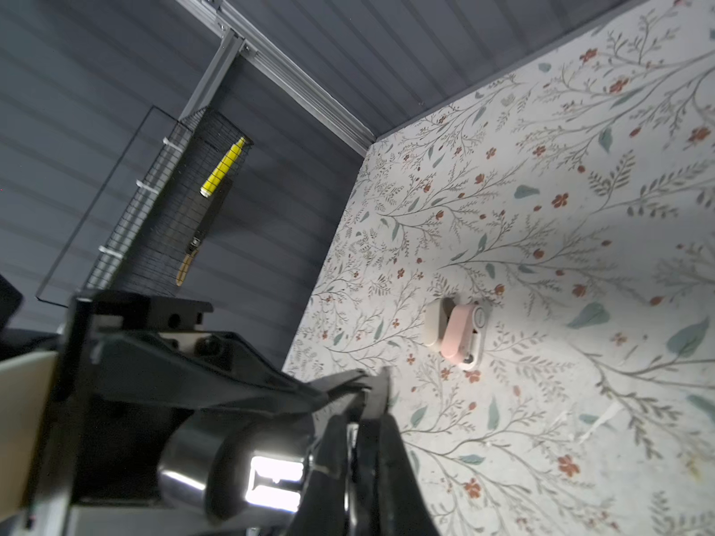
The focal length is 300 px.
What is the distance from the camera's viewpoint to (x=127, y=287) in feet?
1.84

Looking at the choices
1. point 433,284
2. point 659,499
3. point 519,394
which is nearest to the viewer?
point 659,499

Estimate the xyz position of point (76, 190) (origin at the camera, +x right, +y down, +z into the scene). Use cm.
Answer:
(-48.5, -12.7, 52.4)

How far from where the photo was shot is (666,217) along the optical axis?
9.56 inches

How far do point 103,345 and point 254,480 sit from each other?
0.230 feet

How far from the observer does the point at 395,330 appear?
0.45 m

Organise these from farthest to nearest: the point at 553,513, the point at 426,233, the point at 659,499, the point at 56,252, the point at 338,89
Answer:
1. the point at 338,89
2. the point at 56,252
3. the point at 426,233
4. the point at 553,513
5. the point at 659,499

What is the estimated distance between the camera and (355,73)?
2.129 feet

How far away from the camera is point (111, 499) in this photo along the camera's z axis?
0.345ft

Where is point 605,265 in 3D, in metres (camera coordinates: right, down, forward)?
(0.222, -0.003, 0.264)

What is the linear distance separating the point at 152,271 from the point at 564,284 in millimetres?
659

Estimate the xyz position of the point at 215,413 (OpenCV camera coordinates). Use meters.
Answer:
(-0.049, 0.047, 0.105)

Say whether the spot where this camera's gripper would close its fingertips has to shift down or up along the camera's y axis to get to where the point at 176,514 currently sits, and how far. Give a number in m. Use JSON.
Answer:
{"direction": "down", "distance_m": 0.028}

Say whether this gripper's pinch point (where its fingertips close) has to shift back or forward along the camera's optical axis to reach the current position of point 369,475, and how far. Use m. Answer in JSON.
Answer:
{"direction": "back", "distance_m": 0.018}

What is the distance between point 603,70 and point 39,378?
0.53 metres

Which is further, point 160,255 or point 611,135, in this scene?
point 160,255

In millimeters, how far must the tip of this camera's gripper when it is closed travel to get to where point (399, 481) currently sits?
31

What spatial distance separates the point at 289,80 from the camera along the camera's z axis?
2.319 ft

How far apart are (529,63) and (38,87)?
30.94 inches

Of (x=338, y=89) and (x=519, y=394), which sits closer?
(x=519, y=394)

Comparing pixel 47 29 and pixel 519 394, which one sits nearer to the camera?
pixel 519 394

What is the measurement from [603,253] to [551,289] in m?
0.05

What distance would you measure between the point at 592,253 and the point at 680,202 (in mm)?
68

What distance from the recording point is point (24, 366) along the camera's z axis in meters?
0.11

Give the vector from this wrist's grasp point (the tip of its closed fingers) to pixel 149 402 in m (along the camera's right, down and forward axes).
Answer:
(-0.074, -0.004, 0.012)

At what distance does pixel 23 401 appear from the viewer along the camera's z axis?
0.361 ft

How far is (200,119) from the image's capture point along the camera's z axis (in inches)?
23.70
